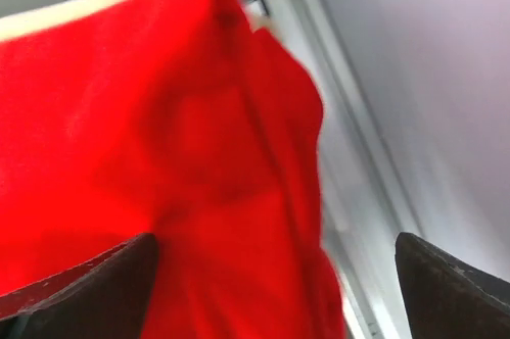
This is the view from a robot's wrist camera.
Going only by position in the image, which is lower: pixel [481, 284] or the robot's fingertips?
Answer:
pixel [481, 284]
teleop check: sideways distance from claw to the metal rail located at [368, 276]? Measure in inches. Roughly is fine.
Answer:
2 in to the right
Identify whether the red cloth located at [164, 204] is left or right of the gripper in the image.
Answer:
left
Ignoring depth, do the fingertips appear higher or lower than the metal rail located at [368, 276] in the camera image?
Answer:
higher
